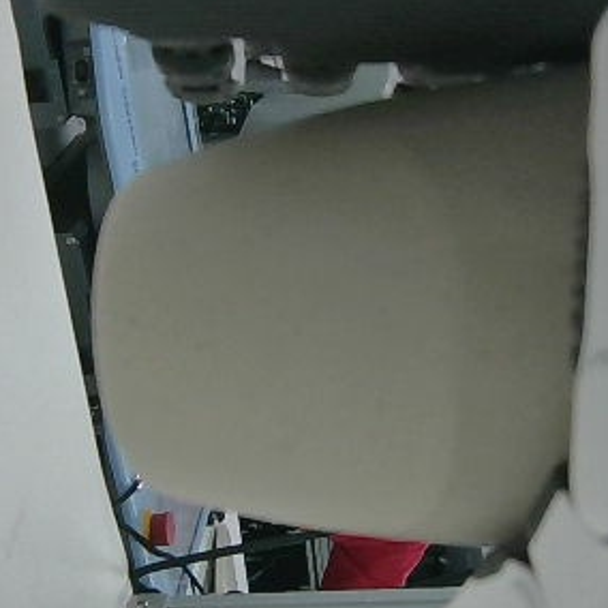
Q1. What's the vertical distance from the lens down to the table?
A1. Approx. 0.193 m

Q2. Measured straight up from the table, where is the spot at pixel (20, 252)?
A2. Approx. 0.000 m

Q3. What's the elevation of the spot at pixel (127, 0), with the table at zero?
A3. Approx. 0.167 m

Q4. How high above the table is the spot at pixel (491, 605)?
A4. Approx. 0.199 m

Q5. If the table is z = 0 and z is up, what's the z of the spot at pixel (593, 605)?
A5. Approx. 0.208 m

